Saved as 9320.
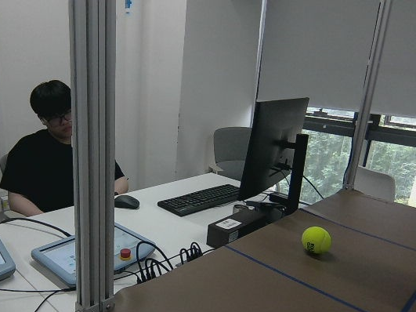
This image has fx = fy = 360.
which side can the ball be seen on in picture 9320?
right

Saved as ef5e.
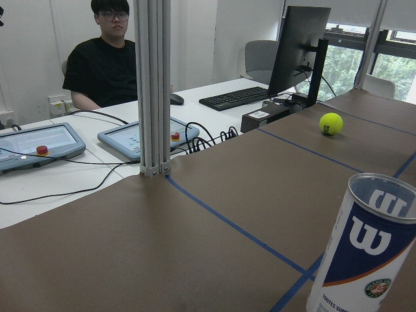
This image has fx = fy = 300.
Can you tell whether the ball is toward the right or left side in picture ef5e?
right

